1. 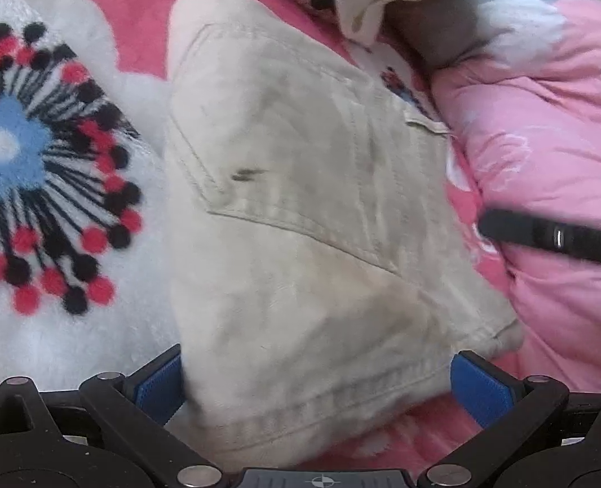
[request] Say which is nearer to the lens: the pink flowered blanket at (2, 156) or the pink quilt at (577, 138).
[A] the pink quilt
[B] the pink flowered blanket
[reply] [B]
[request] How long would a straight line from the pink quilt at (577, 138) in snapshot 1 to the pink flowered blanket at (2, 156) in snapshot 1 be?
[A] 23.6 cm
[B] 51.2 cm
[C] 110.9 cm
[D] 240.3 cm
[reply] [B]
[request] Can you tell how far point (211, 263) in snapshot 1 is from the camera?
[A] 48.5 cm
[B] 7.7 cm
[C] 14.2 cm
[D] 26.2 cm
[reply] [C]
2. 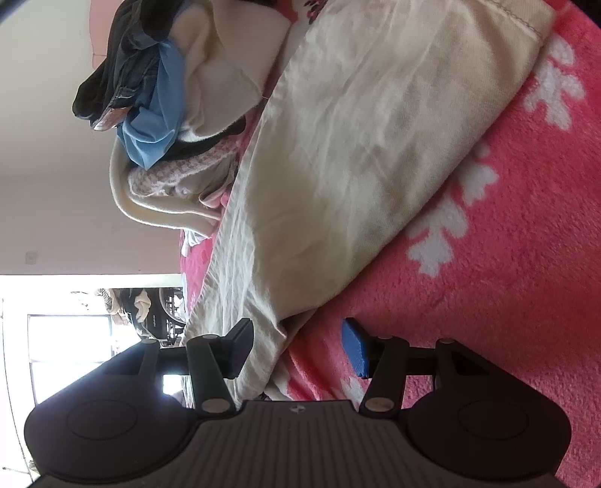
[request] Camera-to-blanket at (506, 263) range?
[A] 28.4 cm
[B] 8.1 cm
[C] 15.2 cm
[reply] [B]
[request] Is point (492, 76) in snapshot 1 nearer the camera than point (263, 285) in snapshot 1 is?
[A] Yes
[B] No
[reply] [B]
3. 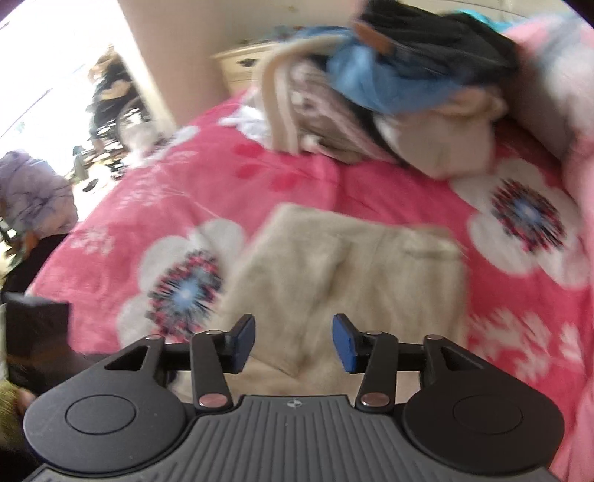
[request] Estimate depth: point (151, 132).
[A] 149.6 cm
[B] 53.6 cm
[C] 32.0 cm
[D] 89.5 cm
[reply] [A]
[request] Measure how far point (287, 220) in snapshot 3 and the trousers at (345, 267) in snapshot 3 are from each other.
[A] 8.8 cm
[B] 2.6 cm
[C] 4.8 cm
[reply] [A]
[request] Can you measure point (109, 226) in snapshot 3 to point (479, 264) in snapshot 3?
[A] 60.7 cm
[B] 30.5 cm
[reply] [A]
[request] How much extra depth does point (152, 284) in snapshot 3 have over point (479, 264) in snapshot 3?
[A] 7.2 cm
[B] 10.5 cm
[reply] [B]
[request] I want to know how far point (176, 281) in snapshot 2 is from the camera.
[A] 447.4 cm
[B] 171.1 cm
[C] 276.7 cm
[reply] [B]
